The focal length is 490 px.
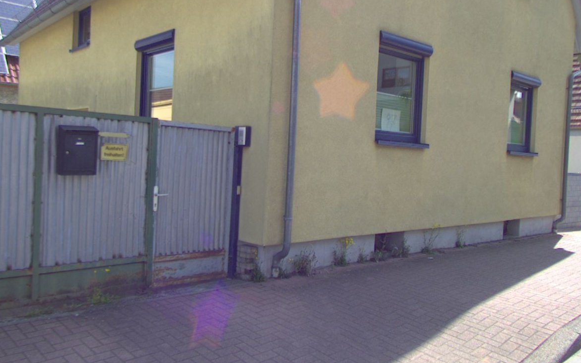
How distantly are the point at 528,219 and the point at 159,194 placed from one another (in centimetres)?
777

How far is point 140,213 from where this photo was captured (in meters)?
4.65

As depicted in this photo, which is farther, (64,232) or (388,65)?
(388,65)

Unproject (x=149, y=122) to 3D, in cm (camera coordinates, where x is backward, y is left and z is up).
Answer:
(-565, 167, 66)

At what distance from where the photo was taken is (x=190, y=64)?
507 cm

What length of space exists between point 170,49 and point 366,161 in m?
2.72

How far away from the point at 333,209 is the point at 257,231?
1193 millimetres

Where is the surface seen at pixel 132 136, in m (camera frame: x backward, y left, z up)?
(-4.50, 1.49, 0.40)

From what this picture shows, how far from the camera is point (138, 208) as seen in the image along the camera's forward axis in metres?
4.61

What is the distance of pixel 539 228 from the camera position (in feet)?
33.3

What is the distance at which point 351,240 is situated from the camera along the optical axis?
6.85 meters

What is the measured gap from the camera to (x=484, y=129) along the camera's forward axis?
828cm

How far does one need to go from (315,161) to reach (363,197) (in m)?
0.98

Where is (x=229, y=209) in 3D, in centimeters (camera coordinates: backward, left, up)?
(-484, 61, -27)

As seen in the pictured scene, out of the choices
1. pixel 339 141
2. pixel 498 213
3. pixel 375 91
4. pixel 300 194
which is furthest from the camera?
pixel 498 213

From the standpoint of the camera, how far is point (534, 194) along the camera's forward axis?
31.9 feet

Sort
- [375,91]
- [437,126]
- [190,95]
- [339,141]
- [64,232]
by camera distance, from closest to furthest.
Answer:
[64,232] < [190,95] < [339,141] < [375,91] < [437,126]

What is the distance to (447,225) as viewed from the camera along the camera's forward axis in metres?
7.67

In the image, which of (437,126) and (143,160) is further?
(437,126)

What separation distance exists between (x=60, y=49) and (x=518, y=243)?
833 cm

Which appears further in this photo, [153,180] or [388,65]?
[388,65]

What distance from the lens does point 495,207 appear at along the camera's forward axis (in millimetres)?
8690

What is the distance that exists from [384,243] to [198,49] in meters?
3.53
